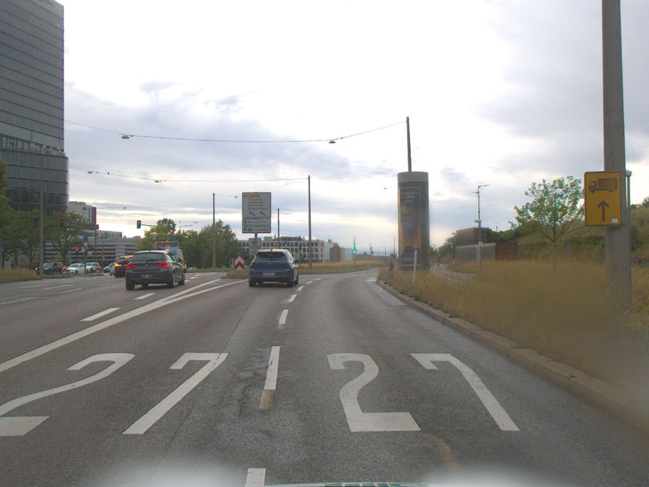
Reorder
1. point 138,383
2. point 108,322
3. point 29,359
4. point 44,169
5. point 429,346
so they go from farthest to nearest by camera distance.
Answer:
point 44,169 → point 108,322 → point 429,346 → point 29,359 → point 138,383

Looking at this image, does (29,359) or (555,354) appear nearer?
(555,354)

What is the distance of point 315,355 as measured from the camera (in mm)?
9562

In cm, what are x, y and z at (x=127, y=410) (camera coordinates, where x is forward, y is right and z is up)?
(626, -186, -151)

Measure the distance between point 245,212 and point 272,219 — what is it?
2104mm

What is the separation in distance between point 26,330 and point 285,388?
7808 millimetres

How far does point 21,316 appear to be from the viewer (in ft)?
52.1

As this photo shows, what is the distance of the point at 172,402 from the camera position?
21.3ft

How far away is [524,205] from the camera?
1373 inches

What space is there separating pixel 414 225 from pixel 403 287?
8.05 metres

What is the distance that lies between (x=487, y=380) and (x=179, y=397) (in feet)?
11.8

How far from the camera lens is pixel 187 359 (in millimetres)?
9064

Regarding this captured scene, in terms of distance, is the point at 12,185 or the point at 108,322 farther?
the point at 12,185

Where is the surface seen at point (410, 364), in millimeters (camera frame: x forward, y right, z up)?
(8788, 1160, -1547)

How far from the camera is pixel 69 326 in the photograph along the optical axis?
13216 millimetres

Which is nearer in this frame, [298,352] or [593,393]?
[593,393]

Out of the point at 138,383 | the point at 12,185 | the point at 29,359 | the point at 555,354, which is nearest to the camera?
the point at 138,383

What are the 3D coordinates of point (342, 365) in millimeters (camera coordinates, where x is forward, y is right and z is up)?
(8646, 245, -1539)

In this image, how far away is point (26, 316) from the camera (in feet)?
52.0

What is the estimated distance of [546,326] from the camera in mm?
10325

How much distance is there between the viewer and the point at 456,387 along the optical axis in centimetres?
737

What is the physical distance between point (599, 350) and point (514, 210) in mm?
27903

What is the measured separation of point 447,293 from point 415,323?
1.92 m
